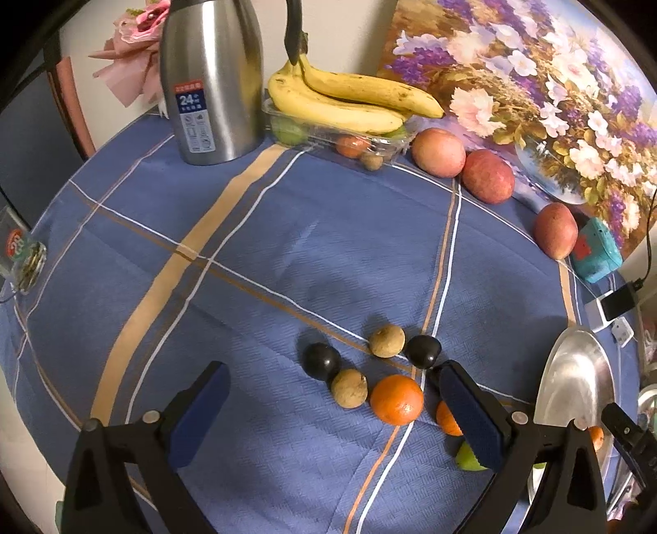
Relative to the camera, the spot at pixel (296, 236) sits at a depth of 22.1 centimeters.
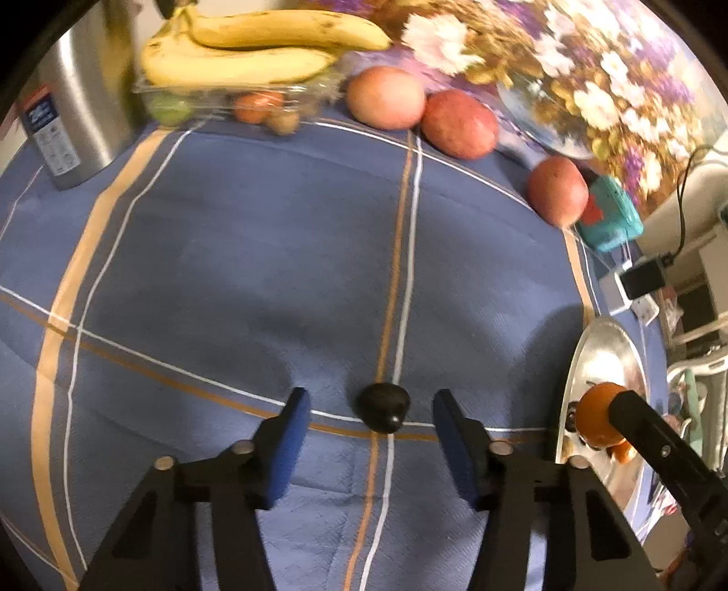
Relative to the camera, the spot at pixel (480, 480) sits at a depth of 6.4 centimeters.
